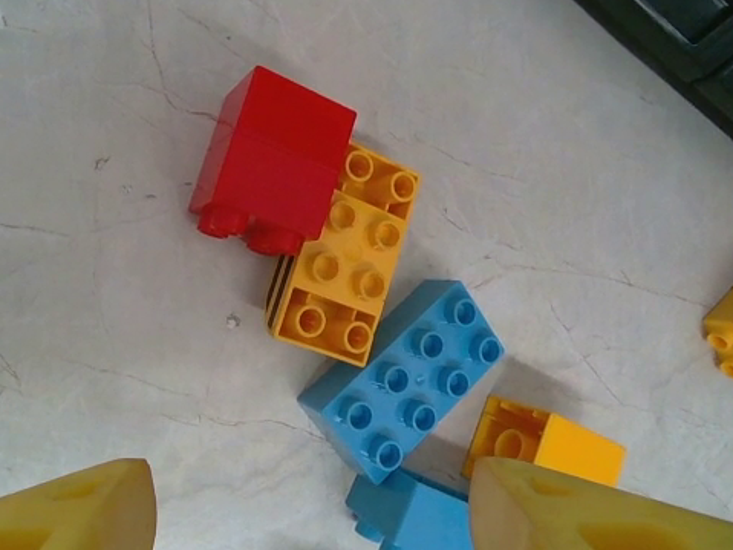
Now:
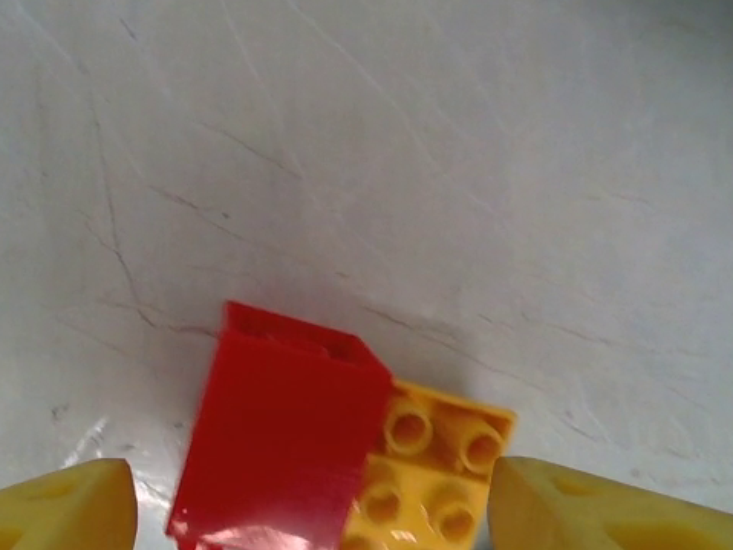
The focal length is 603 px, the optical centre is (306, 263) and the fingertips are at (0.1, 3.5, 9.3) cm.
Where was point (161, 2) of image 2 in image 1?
out of view
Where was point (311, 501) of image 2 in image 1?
[304, 182]
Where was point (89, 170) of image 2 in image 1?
out of view
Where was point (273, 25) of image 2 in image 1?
out of view
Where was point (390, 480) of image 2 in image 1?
[348, 202]
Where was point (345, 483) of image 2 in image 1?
[328, 173]
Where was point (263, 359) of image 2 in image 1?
[280, 87]
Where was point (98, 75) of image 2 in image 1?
out of view
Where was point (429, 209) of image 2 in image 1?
[358, 57]
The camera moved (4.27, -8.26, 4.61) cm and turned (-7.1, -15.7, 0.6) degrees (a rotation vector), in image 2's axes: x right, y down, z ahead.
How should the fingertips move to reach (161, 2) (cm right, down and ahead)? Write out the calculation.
Same point in image 1: out of view, so can't triangulate
Depth by eye ≈ 12.4 cm
Right of the camera = (x - centre x) · depth / focal length = (161 - 306) · 12.4 / 603 = -3.0 cm
Down from the camera = (y - centre y) · depth / focal length = (2 - 263) · 12.4 / 603 = -5.4 cm
Offset = (right, down, depth) - fingertips = (-3.0, -5.4, 12.4) - (0.1, 3.5, 9.3) = (-3.1, -8.9, 3.1) cm
Would closing now pinch that exact spot? no
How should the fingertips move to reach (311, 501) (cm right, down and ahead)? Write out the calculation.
Same point in image 1: (304, 182)
Lens distortion: small
Without the rotation = (304, 182) rotated by (7.1, 15.7, -0.6) degrees = (474, 98)
Disparity in y = 98 - 501 = -403 px
Pixels from centre = 98 - 263 = -165 px
Depth = (focal length · move down - pixels from centre · move ahead) / disparity = (603 · (-8.26) - (-165) · 4.61) / (-403) = (-4980.78 - (-760.65)) / (-403) = -4220.13 / (-403) = 10.5 cm
Right of the camera = (x - centre x) · depth / focal length = (311 - 306) · 10.5 / 603 = 0.1 cm
Down from the camera = (y - centre y) · depth / focal length = (501 - 263) · 10.5 / 603 = 4.1 cm
Offset = (right, down, depth) - fingertips = (0.1, 4.1, 10.5) - (0.1, 3.5, 9.3) = (0.0, 0.6, 1.2) cm
Would closing now pinch that exact spot? maybe
